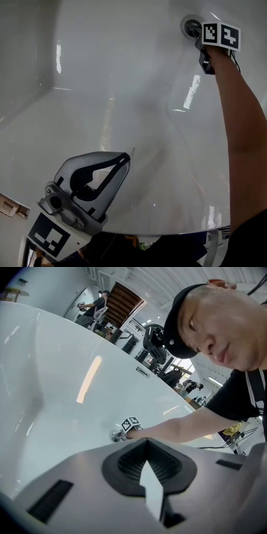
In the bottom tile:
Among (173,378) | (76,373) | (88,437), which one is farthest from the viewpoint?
(173,378)

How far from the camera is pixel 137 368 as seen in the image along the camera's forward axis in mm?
462

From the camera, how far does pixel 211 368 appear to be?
253.3 cm

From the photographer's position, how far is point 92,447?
50.8 cm

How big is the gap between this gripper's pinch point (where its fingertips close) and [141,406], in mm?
496

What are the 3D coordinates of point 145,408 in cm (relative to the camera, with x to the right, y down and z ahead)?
(9.3, 6.5, 62.1)

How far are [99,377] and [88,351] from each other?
150 mm

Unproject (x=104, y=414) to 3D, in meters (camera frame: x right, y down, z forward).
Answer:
(-0.198, 0.097, 0.529)

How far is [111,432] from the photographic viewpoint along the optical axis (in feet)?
1.841

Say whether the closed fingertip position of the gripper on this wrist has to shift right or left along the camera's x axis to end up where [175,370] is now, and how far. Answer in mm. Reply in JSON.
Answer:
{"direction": "right", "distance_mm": 984}

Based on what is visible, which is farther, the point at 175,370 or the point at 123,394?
the point at 175,370

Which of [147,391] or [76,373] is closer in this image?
[76,373]

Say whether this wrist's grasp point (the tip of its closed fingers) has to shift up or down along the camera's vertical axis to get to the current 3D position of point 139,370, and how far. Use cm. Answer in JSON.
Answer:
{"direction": "up", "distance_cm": 23.8}

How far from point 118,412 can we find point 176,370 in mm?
1742

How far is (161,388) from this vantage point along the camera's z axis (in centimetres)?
58.3

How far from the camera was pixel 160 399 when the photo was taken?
2.082 ft

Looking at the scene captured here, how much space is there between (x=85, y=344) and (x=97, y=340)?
0.064 meters

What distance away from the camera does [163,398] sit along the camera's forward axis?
0.643m

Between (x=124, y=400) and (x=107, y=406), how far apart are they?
0.115 meters

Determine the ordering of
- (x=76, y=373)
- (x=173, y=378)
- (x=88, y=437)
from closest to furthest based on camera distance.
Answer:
(x=76, y=373) → (x=88, y=437) → (x=173, y=378)

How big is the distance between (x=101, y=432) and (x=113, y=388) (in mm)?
322

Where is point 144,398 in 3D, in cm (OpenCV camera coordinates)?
(7.9, -1.8, 57.8)

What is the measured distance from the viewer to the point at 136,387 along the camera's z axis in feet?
1.707

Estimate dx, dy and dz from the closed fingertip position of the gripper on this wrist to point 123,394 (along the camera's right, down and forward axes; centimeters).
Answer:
(-9.2, -8.6, 41.1)

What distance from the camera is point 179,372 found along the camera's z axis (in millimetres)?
1504

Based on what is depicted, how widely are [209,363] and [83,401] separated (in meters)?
4.606
